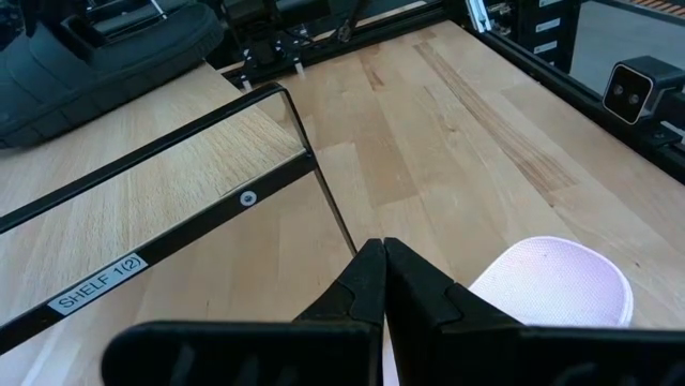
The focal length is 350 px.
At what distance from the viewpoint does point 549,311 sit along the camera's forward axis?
20.3 centimetres

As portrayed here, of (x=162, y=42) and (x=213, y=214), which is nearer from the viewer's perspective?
(x=213, y=214)

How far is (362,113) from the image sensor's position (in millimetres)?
508

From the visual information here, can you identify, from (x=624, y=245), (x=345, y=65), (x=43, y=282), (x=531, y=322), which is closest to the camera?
(x=43, y=282)

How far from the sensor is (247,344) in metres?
0.03

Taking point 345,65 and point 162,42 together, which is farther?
point 345,65

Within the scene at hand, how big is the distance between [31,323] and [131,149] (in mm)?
122

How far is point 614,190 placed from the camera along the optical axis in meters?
0.29

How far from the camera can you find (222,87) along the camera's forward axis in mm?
263

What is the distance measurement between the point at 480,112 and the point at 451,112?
1.40 inches

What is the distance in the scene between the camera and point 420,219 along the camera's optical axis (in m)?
0.32

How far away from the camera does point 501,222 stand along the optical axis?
295 millimetres

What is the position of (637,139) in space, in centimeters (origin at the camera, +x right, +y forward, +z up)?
(26.5, 31.1, 5.3)

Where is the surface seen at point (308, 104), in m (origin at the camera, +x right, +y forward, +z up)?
(-0.061, 0.578, 0.156)

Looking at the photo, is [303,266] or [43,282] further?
[303,266]

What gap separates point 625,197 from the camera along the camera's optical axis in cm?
28.1

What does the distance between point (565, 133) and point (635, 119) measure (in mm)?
59

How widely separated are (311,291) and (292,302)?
0.72 inches

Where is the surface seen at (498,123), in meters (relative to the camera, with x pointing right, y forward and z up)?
(0.178, 0.401, 0.086)

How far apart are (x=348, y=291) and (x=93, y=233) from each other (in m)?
0.14

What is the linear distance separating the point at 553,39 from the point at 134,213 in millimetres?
832

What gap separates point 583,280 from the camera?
0.690ft

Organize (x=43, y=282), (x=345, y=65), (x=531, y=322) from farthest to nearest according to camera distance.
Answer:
(x=345, y=65), (x=531, y=322), (x=43, y=282)
